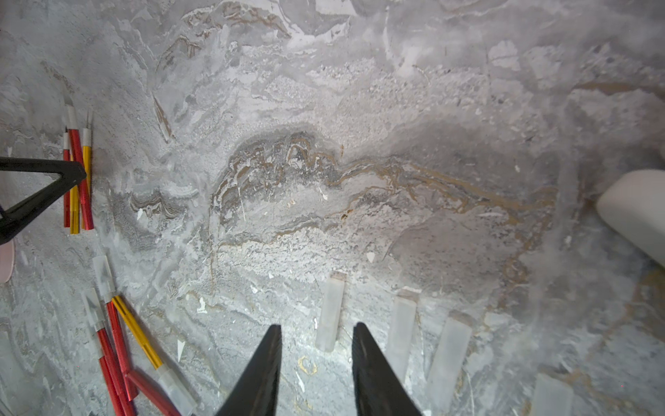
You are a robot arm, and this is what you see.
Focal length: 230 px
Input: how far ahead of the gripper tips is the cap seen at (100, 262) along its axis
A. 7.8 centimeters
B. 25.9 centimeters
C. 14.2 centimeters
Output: C. 14.2 centimeters
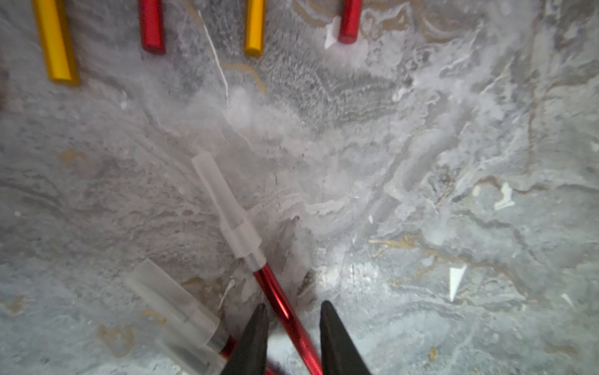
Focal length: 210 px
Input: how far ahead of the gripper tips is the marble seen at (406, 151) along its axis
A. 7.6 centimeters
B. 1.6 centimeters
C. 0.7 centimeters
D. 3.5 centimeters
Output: D. 3.5 centimeters
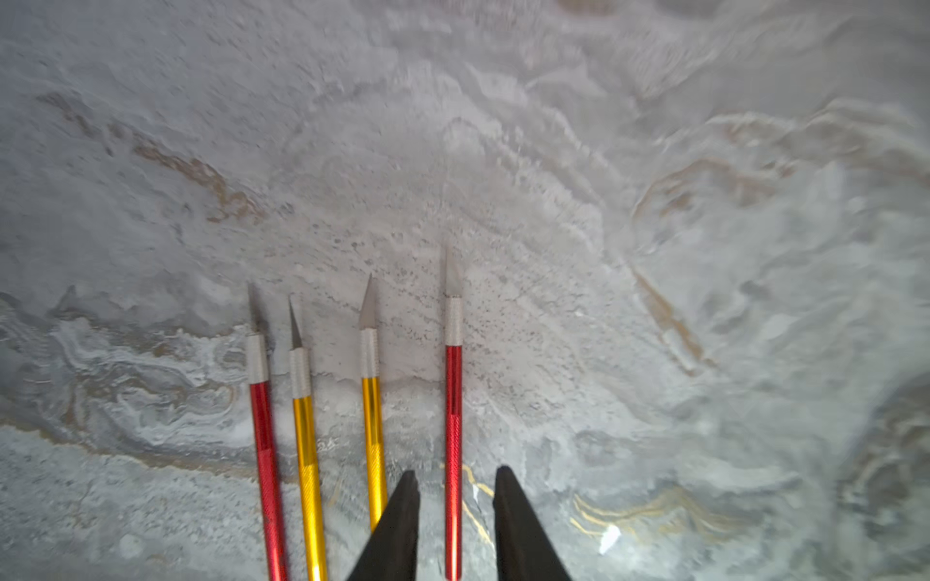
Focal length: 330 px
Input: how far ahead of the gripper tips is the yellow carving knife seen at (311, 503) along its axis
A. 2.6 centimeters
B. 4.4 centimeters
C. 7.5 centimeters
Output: A. 2.6 centimeters
